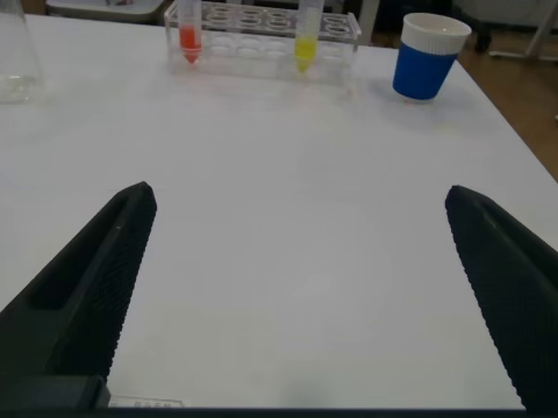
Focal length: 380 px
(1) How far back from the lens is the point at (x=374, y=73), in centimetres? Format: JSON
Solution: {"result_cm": 55.4}
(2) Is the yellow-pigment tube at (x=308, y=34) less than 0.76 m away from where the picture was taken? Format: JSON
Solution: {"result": true}
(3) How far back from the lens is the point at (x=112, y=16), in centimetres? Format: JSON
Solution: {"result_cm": 195.7}
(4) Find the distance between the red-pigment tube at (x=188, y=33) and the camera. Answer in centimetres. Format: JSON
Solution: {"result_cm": 46.9}
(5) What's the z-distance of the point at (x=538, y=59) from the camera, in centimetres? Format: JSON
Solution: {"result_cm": 279.2}
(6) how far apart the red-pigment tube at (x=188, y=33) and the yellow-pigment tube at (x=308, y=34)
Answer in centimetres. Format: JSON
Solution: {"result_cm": 14.9}
